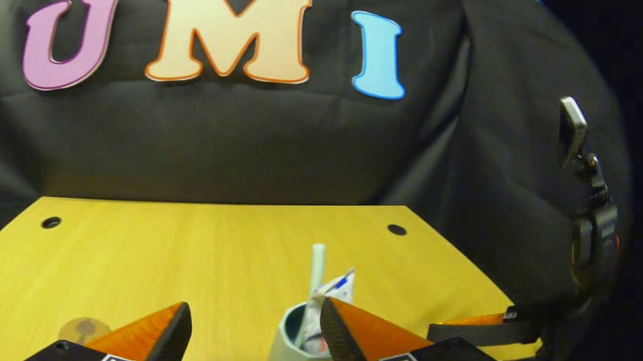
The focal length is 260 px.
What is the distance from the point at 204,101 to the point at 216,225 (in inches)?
11.99

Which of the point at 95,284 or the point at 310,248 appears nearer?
the point at 95,284

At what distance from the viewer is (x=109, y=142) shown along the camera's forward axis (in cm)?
40.5

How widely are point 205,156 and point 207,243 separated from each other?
23.2cm

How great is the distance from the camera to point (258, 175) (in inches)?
22.98

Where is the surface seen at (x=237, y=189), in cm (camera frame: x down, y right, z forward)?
(2.3, -20.0, 58.1)

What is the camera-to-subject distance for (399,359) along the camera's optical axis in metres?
0.069

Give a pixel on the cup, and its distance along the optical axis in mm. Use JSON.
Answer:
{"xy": [298, 351], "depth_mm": 165}

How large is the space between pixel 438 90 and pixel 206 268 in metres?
0.819

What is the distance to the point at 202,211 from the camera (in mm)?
518

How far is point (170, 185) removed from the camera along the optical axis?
514 millimetres

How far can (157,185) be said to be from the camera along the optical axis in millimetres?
499

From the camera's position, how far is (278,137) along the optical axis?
565mm

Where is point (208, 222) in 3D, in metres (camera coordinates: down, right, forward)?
(0.101, -0.236, 0.481)

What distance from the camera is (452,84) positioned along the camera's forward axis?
0.700 m

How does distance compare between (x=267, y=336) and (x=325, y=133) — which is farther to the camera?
(x=325, y=133)

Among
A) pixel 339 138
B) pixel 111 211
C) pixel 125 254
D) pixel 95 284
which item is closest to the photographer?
pixel 95 284
